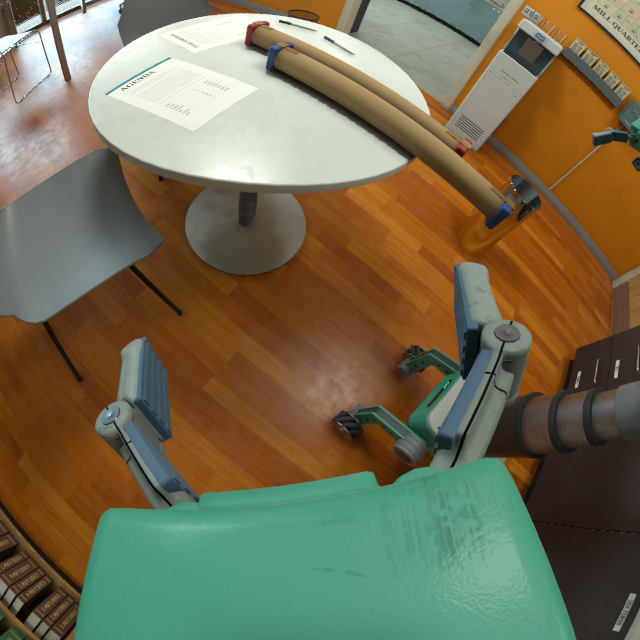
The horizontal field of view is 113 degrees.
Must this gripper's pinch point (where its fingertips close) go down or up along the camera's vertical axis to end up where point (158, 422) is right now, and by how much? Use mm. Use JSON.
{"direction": "down", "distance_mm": 34}

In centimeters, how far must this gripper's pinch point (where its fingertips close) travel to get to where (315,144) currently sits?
54.9

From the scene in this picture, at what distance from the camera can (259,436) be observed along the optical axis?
1058 millimetres

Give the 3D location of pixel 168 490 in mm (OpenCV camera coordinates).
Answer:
(-37, 41, 65)

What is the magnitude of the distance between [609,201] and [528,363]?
5.493ft

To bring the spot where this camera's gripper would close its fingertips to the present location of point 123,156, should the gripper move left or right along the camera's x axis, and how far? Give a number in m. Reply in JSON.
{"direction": "left", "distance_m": 0.353}

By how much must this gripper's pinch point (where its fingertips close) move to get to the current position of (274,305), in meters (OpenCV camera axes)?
(-0.165, -0.057, 1.098)

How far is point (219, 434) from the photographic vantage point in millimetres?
1025

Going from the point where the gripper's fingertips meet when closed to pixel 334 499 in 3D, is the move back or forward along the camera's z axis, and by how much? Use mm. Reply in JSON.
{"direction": "back", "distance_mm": 85}

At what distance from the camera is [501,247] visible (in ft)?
5.564

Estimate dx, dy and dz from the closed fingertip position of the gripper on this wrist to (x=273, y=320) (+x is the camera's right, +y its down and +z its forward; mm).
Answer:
(-166, 0, 1078)

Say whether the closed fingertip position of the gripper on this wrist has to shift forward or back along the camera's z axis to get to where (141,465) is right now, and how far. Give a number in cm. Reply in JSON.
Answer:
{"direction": "back", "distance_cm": 5.8}

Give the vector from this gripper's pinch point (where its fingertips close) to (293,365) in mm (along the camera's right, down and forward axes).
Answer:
(-88, 165, 1043)

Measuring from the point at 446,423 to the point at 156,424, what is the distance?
0.091 meters

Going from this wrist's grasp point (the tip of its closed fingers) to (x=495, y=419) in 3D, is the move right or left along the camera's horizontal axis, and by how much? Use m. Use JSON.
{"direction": "right", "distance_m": 0.050}

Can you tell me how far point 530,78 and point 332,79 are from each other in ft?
5.836

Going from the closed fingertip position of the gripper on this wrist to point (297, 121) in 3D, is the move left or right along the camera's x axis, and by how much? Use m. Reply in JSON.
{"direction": "left", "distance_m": 0.037}

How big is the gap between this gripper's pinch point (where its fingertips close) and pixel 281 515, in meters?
0.091

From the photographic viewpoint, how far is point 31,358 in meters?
0.899

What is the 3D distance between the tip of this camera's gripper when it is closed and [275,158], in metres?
0.495
